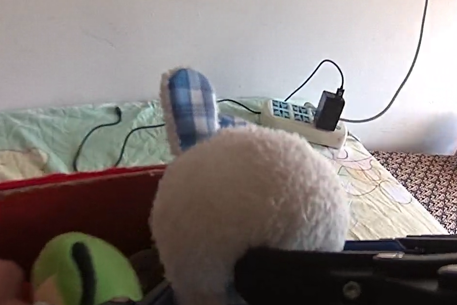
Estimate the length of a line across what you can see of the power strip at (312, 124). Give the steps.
Actual size ≈ 17.2 cm
Opposite edges: (262, 106), (345, 137)
Size in pixels = √((345 - 262)² + (137 - 106)²) = 89 px
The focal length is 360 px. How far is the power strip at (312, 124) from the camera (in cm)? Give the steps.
Distance = focal length · actual size / size in pixels = 360 · 17.2 / 89 = 69.6 cm
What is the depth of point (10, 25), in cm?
42.6
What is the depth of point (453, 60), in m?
1.011
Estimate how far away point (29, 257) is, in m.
0.255
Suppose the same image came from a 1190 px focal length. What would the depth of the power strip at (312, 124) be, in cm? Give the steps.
Distance = focal length · actual size / size in pixels = 1190 · 17.2 / 89 = 230.0 cm
